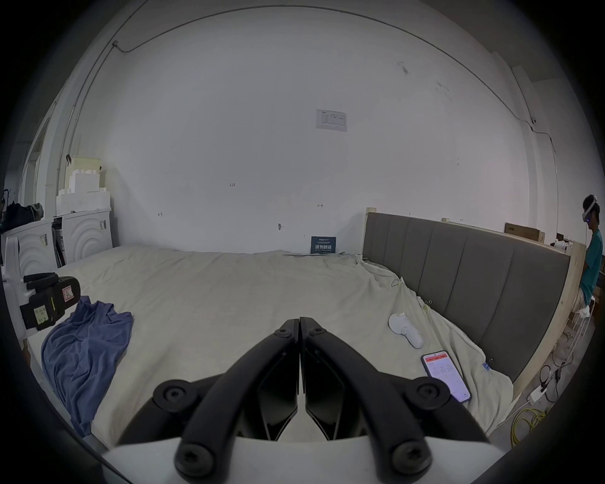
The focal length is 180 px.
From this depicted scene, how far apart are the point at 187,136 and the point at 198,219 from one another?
2.151ft

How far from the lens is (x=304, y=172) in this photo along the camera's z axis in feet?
3.764

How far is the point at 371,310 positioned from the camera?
51.5 cm

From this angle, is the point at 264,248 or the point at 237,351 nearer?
the point at 237,351

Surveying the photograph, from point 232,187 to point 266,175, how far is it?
245mm

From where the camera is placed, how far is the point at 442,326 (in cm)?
36.4

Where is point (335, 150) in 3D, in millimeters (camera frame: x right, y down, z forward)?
(228, -637, 1128)

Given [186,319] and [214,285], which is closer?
[186,319]

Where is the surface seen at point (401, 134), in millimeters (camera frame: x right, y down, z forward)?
(781, -858, 1115)

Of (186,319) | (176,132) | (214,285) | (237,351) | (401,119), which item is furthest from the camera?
(401,119)

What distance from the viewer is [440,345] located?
32.7cm

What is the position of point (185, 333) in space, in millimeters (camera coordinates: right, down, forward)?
(-307, 238, 366)

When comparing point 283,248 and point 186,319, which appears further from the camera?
point 283,248

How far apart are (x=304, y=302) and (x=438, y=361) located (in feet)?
1.425

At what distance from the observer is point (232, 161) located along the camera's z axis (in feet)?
3.582

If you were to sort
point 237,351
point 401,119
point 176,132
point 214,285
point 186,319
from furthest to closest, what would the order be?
point 401,119 → point 176,132 → point 214,285 → point 186,319 → point 237,351

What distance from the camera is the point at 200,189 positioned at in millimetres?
1110

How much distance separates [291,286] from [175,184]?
3.824ft

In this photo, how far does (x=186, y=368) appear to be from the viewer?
26.6cm

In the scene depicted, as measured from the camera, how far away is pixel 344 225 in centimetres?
123.6

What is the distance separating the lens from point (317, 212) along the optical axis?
1.206 m

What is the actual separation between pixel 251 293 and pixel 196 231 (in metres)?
0.847

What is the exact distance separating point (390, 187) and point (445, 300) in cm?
100.5
